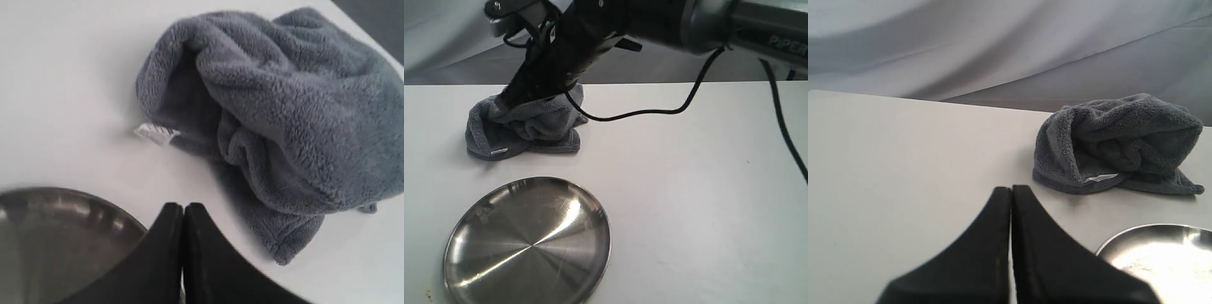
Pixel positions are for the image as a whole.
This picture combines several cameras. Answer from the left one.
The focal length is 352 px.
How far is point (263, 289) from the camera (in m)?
0.066
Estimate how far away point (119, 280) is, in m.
0.070
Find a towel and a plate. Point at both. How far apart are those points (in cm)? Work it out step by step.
Towel: pixel (295, 113), depth ≈ 24.1 cm
Plate: pixel (15, 242), depth ≈ 30.9 cm
Difference in the image plane ≈ 24.5 cm
Depth difference = 30.9 − 24.1 = 6.8 cm
Total distance = √(difference in the image plane² + depth difference²) = √(24.5² + 6.8²) = 25.4 cm
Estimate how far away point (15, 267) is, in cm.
30.1
